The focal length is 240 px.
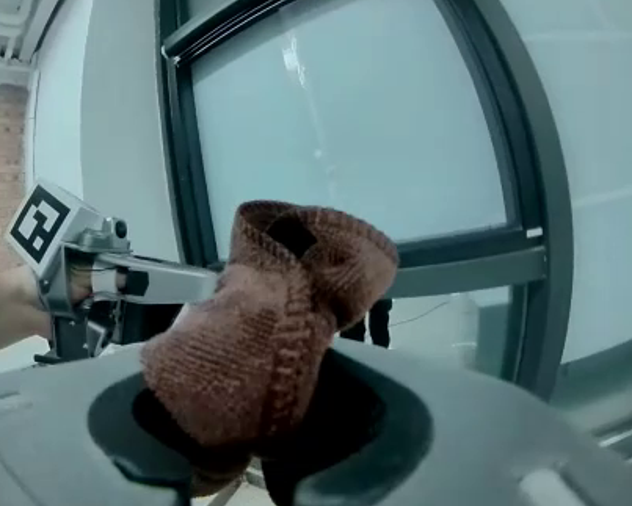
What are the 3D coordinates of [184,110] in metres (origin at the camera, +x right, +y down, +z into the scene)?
(-0.424, -0.471, 0.611)

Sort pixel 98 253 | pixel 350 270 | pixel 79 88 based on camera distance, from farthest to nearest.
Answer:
pixel 79 88 > pixel 98 253 > pixel 350 270

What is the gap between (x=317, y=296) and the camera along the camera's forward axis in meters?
0.070

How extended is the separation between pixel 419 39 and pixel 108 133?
0.873 metres

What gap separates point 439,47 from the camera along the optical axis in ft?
1.437

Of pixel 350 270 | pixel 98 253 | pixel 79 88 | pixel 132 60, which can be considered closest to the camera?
pixel 350 270

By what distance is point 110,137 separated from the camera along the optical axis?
1.463ft

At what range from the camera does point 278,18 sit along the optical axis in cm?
51.1

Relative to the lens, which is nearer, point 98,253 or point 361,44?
point 98,253

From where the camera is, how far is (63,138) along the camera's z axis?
0.403m

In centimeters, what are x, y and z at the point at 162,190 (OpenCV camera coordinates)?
(-47.6, -18.7, 61.9)

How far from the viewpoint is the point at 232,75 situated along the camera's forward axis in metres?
0.595

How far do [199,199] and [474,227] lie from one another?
758mm

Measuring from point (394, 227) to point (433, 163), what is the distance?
0.174 meters

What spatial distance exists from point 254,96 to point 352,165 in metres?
0.365

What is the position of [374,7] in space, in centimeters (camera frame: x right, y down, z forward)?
(20.0, -63.8, 44.4)

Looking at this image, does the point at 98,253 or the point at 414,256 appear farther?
the point at 414,256

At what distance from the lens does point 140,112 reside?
526mm

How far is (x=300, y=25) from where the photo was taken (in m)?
0.505

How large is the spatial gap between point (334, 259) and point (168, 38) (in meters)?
1.003

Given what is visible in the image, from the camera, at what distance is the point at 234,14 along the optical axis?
0.463 metres

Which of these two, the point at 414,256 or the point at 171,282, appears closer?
the point at 171,282

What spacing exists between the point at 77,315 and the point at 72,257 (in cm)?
5.2
